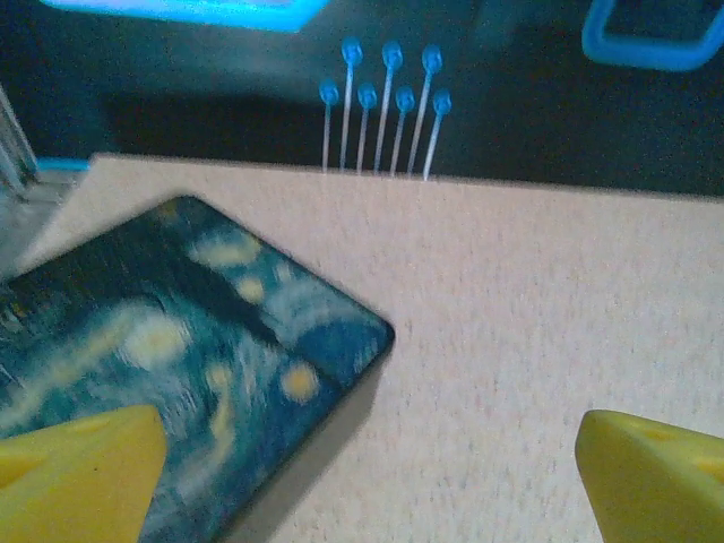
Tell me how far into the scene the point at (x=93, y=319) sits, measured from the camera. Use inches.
8.5 inches
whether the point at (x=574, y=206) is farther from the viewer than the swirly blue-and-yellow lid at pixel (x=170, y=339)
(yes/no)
Yes
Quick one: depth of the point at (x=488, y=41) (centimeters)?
39.2 centimeters
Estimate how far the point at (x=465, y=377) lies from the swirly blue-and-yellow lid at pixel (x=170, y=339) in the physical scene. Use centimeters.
20.1 centimeters
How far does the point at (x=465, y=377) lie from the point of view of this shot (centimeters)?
31.5 centimeters
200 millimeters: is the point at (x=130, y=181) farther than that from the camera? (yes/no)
Yes
